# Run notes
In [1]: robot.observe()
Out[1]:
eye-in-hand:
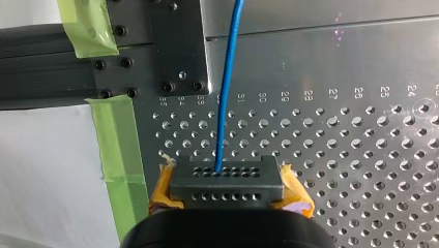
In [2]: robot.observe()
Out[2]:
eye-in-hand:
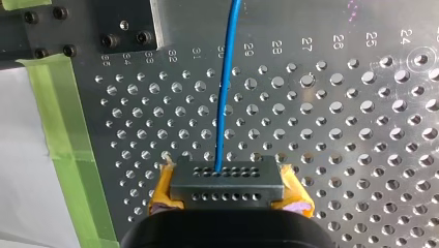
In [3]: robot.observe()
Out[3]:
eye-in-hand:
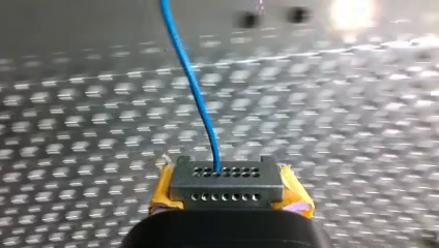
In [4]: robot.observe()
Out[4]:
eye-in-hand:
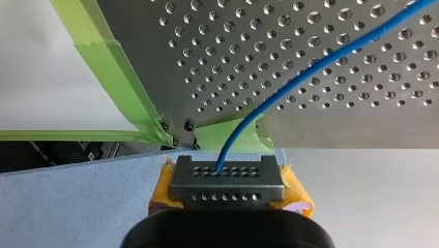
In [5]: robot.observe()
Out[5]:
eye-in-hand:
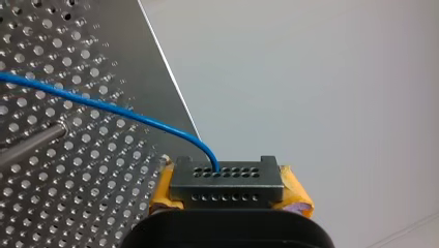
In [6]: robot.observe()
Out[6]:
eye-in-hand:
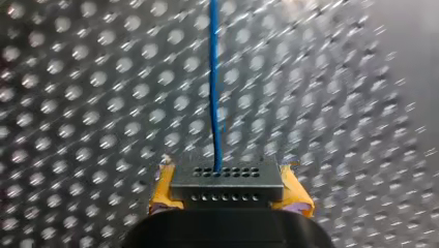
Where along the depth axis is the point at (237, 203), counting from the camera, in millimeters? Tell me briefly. It's about 113 mm away.
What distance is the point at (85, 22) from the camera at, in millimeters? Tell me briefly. 201 mm, roughly.
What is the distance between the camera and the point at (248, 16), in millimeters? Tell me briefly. 204 mm.
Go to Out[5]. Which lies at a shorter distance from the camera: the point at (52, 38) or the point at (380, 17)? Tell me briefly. Should be the point at (52, 38).
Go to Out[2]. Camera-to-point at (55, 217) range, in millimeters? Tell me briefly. It's roughly 342 mm from the lens.
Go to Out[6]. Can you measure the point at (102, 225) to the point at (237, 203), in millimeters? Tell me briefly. Roughly 162 mm in a straight line.
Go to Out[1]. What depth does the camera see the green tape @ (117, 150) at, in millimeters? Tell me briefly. Around 342 mm.
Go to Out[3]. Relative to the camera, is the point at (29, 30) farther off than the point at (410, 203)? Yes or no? No.
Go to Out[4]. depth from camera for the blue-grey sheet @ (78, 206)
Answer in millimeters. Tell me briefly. 456 mm.
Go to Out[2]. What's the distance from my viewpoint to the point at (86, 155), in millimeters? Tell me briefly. Roughly 299 mm from the viewpoint.
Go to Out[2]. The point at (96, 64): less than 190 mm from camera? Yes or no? No.
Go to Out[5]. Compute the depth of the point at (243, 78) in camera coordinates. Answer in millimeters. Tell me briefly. It's about 419 mm away.
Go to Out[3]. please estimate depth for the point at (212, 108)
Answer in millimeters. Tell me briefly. It's about 220 mm away.
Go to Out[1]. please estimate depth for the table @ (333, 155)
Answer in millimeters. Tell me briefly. 283 mm or so.
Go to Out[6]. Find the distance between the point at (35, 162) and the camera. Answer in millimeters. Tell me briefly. That's 222 mm.
